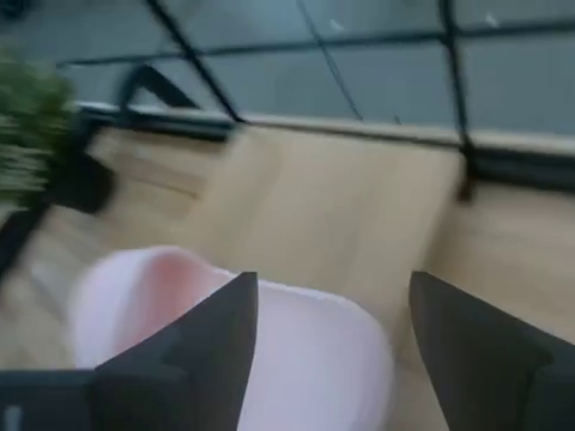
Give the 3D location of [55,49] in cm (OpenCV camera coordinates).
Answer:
(-239.5, -171.8, 406.9)

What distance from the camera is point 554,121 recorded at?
43.53 inches

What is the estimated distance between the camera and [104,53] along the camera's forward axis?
333.6 centimetres

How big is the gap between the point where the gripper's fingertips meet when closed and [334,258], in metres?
0.134

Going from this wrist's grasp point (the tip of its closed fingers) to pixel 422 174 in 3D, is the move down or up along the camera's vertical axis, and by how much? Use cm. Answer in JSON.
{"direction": "up", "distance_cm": 4.5}

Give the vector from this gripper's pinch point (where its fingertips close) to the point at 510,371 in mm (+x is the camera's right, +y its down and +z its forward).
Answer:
(23, 7, -46)

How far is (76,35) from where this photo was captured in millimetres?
3959

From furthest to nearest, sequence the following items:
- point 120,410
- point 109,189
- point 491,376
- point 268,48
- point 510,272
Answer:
point 268,48 → point 109,189 → point 510,272 → point 491,376 → point 120,410

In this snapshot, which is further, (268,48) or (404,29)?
(268,48)

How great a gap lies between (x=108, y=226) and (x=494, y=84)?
4.218 feet

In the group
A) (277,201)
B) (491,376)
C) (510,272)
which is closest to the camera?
(491,376)

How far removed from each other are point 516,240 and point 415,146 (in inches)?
3.34

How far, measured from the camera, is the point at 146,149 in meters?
0.515

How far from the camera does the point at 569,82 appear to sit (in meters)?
1.135

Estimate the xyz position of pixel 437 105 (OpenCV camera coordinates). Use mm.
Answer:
(534, -388, 1350)

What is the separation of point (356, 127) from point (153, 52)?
116.01 inches

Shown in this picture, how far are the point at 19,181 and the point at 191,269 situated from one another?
0.241 m

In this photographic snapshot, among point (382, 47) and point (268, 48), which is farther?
point (268, 48)

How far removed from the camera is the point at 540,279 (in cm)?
21.4

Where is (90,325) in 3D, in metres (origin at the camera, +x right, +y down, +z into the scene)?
(-0.125, 0.070, 0.249)

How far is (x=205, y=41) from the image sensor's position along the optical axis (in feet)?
8.189

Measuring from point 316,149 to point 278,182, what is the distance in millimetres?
39

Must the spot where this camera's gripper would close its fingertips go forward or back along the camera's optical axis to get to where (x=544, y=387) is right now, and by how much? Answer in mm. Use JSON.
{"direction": "back", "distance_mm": 53}

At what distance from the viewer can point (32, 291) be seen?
498 millimetres

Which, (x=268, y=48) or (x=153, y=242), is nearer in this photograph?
(x=153, y=242)

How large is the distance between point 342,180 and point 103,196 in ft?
1.148

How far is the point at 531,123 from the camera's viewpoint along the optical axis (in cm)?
113.8
